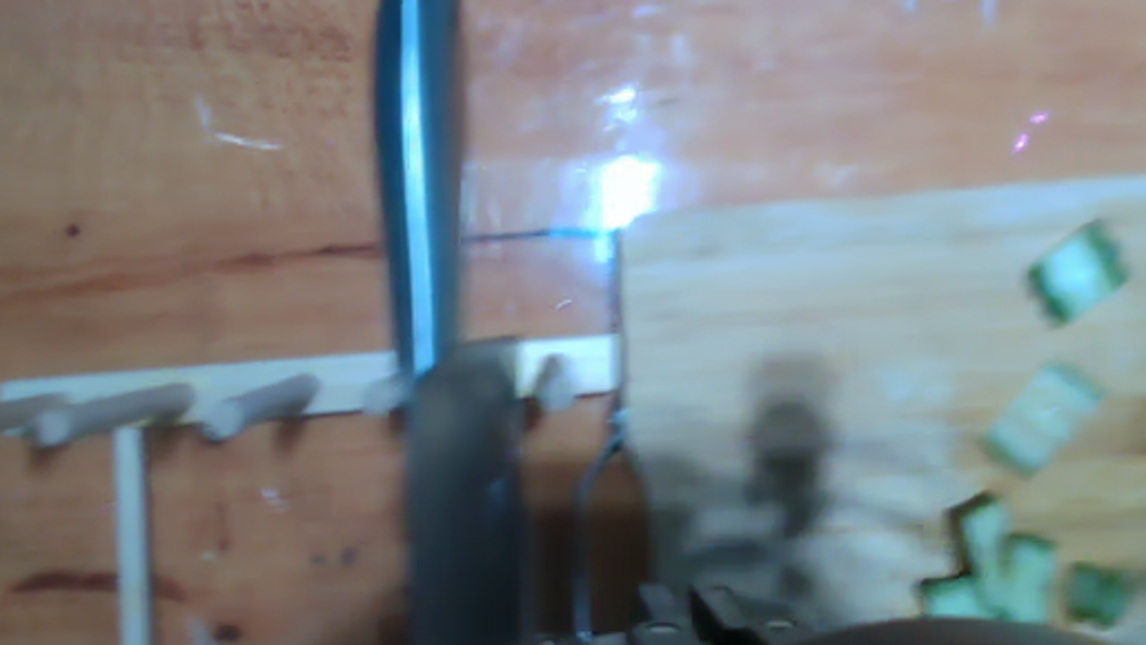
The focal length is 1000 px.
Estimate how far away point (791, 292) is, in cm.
34.0
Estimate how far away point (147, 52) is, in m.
0.358
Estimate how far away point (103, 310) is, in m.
0.364
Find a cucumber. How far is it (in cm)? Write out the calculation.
Position in the image: (1078, 274)
Opposite edges: (1040, 298), (1118, 247)
Apparent size = √((1118 − 1040)² + (298 − 247)²) = 93 px
True size ≈ 3.0 cm
Distance from the camera = focal length × true size / apparent size = 1000 × 3.0 / 93 = 32.3 cm
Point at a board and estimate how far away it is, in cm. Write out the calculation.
Position in the image: (840, 330)
Opposite edges: (909, 195), (940, 574)
Apparent size = √((940 − 909)² + (574 − 195)²) = 380 px
True size ≈ 12.9 cm
Distance from the camera = focal length × true size / apparent size = 1000 × 12.9 / 380 = 33.9 cm
